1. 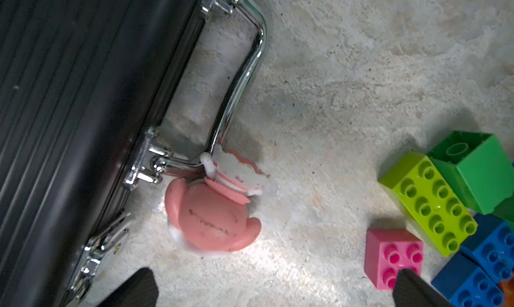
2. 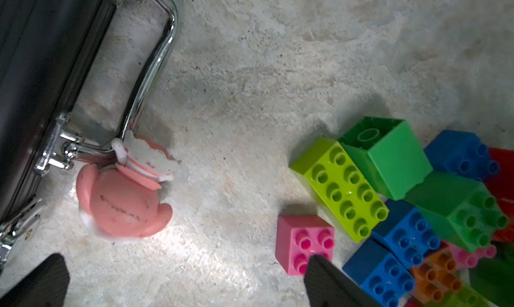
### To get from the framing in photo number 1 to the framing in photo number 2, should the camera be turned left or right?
Right

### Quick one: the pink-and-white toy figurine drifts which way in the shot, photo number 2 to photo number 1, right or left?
Right

